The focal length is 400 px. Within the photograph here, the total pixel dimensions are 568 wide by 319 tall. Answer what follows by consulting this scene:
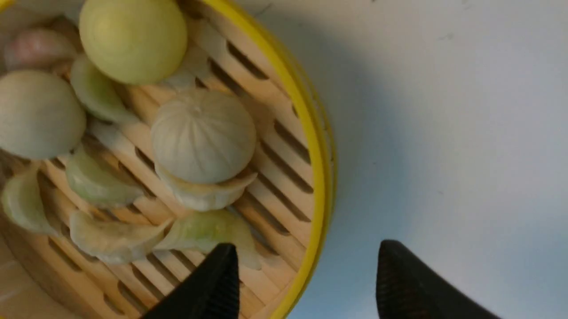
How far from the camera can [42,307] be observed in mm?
251

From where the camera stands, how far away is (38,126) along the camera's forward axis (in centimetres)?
20.8

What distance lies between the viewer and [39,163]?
24.8cm

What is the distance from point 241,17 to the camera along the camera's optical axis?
0.600 ft

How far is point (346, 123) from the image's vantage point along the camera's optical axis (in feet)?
0.791

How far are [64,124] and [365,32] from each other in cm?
17.5

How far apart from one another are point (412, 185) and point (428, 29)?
90 millimetres

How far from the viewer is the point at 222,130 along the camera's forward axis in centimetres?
18.9

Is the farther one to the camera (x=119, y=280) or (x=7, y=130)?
(x=119, y=280)

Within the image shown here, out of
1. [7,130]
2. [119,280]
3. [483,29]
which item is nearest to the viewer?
[7,130]

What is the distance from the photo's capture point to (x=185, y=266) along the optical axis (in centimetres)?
23.2

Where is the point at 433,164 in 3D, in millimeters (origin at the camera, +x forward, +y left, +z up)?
(234, -82, 2)

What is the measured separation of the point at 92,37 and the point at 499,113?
21.7 centimetres

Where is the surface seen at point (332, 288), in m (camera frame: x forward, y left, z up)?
(0.253, -0.025, -0.076)

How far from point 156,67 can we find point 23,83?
7.0 centimetres

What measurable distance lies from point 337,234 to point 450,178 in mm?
74

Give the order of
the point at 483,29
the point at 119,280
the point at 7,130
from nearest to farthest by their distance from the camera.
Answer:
the point at 7,130
the point at 483,29
the point at 119,280

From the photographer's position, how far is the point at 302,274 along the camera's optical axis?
0.188 meters

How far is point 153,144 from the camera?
19.5 centimetres

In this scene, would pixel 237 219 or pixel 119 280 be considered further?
pixel 119 280

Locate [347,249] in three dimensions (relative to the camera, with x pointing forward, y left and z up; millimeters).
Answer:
(248, -34, -51)

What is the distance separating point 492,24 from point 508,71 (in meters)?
0.027

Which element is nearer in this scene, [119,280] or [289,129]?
[289,129]
